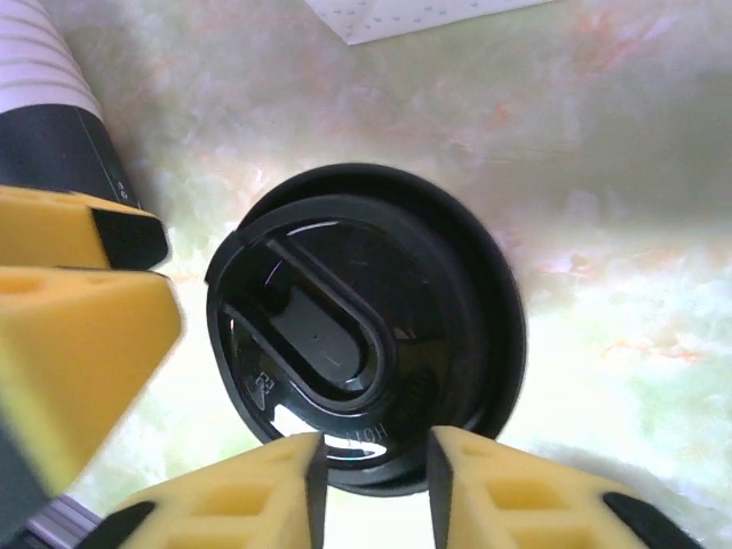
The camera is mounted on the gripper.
Prompt: How much distance separates the camera from pixel [96, 137]?
Response: 280mm

Prompt: Tell me the distance from the viewpoint to pixel [517, 167].
Response: 206mm

Prompt: Pixel [335, 321] or pixel [649, 484]: which one is farther away from the camera?
Response: Pixel [649, 484]

Prompt: depth of pixel [713, 334]
Response: 175mm

